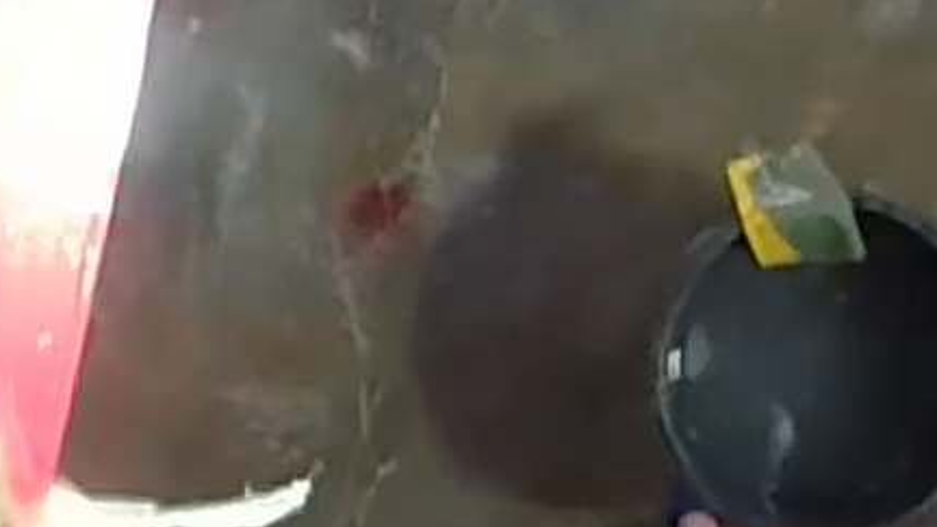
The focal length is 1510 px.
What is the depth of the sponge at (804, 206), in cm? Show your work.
Endpoints: (796, 143), (832, 264)
Actual size ≈ 9.6 cm
Size in the image = √((832 - 796)² + (264 - 143)²) = 126 px
Depth = focal length · actual size / size in the image = 1510 · 9.6 / 126 = 115.0 cm
